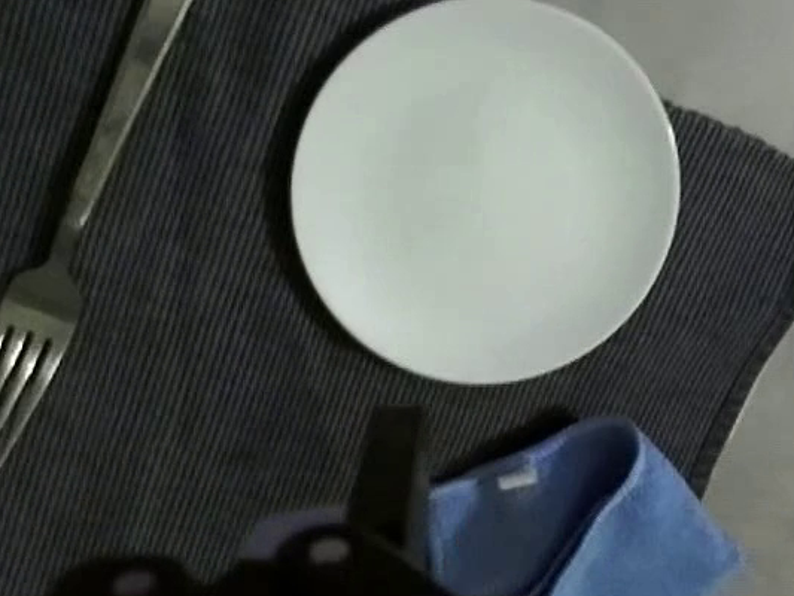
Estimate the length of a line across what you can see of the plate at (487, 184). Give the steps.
Real size ≈ 14.0 cm
Edges: (291, 189), (678, 189)
Size in pixels = 678 - 291 = 387 px
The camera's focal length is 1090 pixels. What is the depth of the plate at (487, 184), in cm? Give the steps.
Depth = focal length * real size / size in pixels = 1090 * 14.0 / 387 = 39.4 cm
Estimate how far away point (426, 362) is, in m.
0.41
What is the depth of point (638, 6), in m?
0.40
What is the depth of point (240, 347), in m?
0.40
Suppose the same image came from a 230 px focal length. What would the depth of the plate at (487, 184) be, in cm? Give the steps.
Depth = focal length * real size / size in pixels = 230 * 14.0 / 387 = 8.3 cm
